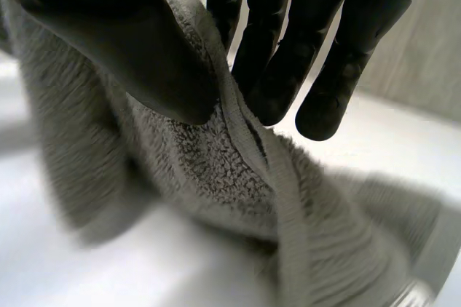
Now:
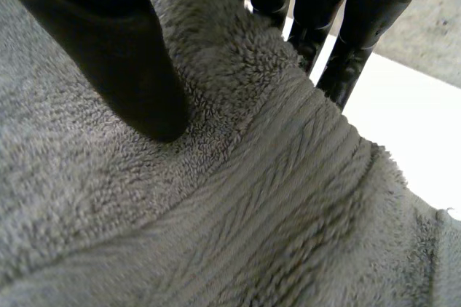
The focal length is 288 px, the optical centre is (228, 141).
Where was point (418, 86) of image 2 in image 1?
out of view
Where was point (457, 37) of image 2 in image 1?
out of view
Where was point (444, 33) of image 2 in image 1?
out of view
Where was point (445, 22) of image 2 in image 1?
out of view
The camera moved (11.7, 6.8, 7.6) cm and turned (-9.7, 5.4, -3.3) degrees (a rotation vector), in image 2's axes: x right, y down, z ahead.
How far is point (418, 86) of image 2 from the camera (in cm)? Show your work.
Match in image 1: out of view, so can't triangulate
Depth: about 41.1 cm
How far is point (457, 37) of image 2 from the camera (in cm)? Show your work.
Match in image 1: out of view, so can't triangulate
Depth: about 42.9 cm
